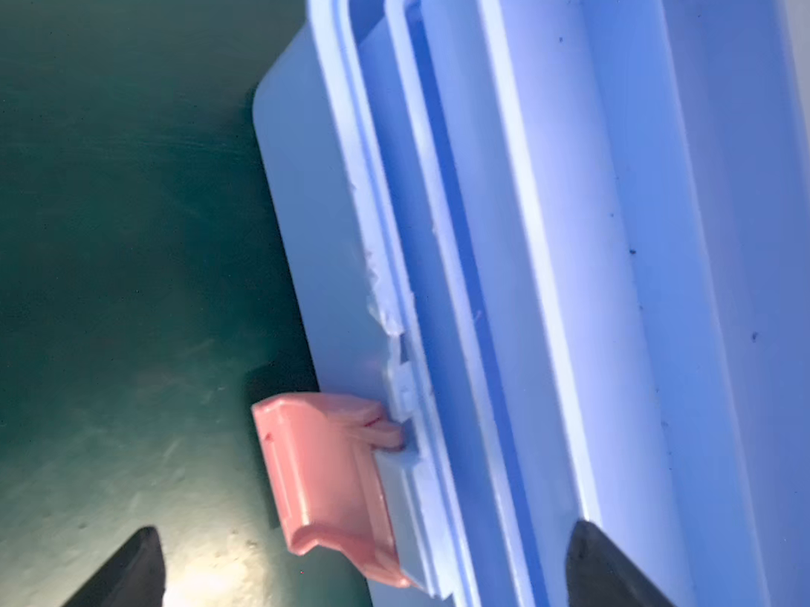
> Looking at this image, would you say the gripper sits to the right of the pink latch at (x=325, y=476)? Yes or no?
Yes
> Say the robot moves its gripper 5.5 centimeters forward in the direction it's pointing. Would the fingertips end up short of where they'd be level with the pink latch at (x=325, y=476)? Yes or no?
No
